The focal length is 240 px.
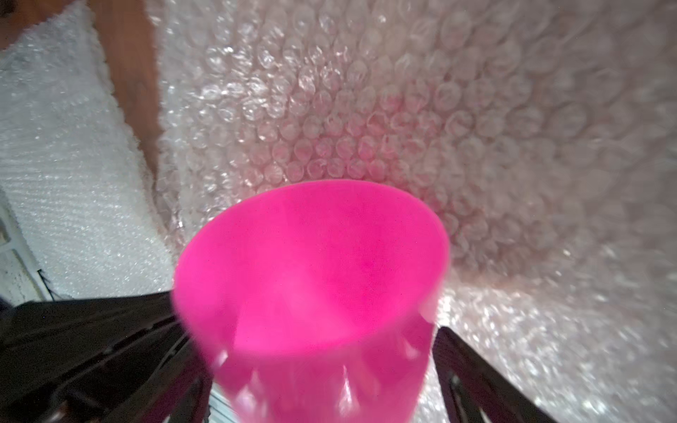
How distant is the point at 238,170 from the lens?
0.14m

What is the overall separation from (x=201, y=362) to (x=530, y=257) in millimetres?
129

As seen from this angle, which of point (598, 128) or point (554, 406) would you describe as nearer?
point (598, 128)

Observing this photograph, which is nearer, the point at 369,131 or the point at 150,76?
the point at 369,131

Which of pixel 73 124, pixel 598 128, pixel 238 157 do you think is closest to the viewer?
pixel 598 128

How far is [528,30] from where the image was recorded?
0.07 metres

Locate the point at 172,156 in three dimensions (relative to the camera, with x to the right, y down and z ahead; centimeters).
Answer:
(-9.9, -3.0, 15.2)

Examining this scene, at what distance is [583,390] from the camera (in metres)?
0.11

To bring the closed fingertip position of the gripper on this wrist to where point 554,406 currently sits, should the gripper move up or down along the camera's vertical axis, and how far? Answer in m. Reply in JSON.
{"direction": "down", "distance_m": 0.039}

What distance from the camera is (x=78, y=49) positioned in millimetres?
150

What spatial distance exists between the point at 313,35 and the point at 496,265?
0.12 m

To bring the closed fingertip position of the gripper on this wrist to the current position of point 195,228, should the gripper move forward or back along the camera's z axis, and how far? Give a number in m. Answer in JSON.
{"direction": "forward", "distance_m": 0.076}

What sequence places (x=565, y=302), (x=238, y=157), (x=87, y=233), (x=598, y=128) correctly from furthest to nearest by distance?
(x=87, y=233) → (x=238, y=157) → (x=565, y=302) → (x=598, y=128)

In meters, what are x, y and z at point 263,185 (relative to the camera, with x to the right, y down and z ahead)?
(-0.035, -0.011, 0.132)

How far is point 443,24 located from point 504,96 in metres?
0.03

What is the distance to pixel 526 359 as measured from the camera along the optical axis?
0.364 feet

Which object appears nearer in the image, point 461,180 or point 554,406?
point 461,180

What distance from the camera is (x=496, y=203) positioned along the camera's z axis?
9.2cm

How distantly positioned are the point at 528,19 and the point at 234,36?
110mm

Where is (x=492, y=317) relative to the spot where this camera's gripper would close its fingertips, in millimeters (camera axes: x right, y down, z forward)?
(76, -3, 15)

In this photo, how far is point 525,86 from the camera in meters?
0.08

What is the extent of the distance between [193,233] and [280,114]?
11.5 centimetres

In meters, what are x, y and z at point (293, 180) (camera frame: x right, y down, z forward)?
(-0.018, -0.013, 0.123)

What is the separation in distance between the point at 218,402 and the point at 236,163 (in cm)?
21.3

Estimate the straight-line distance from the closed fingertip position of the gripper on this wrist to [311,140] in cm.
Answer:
8.2

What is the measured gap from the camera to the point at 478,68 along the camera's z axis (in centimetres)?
7.9

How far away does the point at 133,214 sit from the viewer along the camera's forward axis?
0.20m
